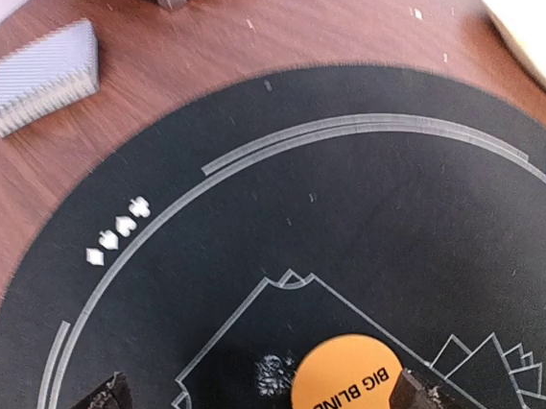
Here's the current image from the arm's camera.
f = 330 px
how far the round orange button disc seen at (345, 379) from gripper fingers
Answer: 4.4 cm
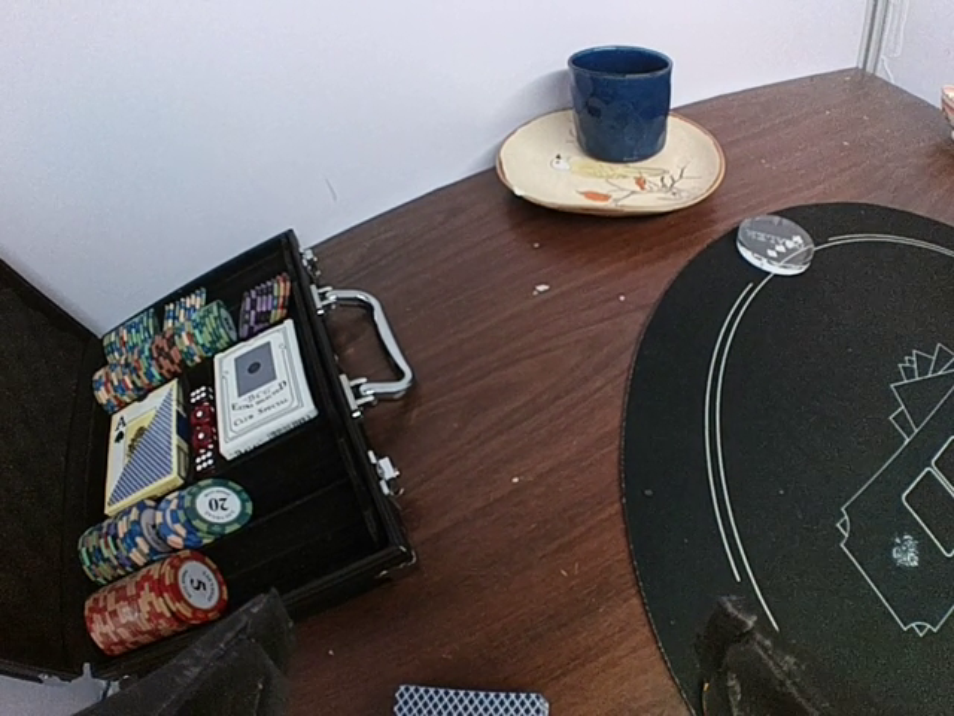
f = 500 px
how far the blue mug seen at (620, 85) from gripper fingers
Answer: 38.6 cm
